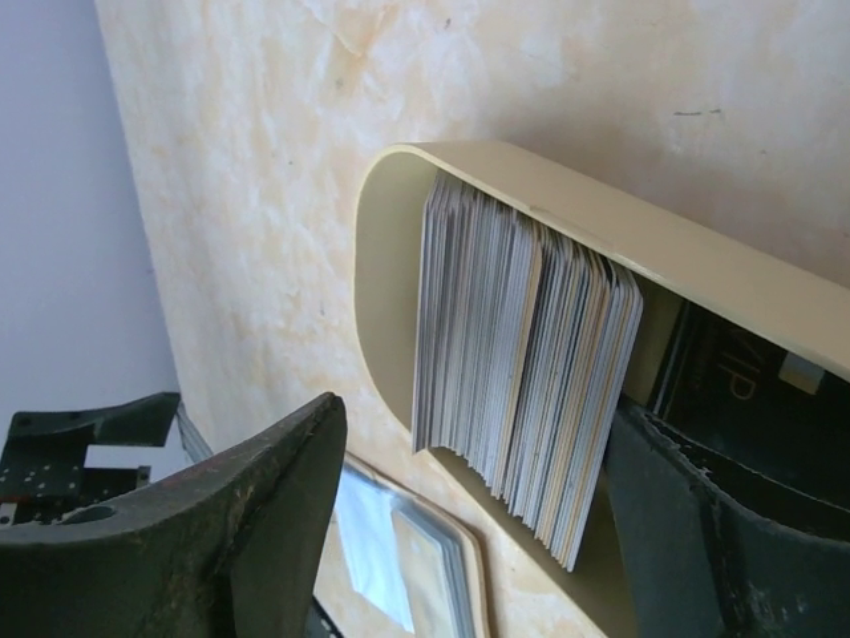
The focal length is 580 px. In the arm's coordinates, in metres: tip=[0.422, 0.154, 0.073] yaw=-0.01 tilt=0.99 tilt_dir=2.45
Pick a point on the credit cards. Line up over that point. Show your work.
Credit cards: pixel (522, 386)
Going straight down, the gripper lands at: (513, 387)
Gap right in the picture ≈ 0.002 m
Gap up in the picture ≈ 0.000 m
Picture right, in the arm's axes = (cos(yaw), sin(yaw)) = (cos(-0.01), sin(-0.01)) = (1.000, -0.010)
Picture up, in the arm's axes = (-sin(yaw), cos(yaw)) = (0.010, 1.000)
Move = gap right × picture right + gap up × picture up = 0.002 × (1.000, -0.010) + 0.000 × (0.010, 1.000) = (0.002, 0.000) m
Target = tip + move = (0.422, 0.154) + (0.002, 0.000) = (0.424, 0.154) m
Length of the move = √(0.002² + 0.000²) = 0.002 m
Lined up before moving (within 0.02 m)? 0.002 < 0.02, so yes
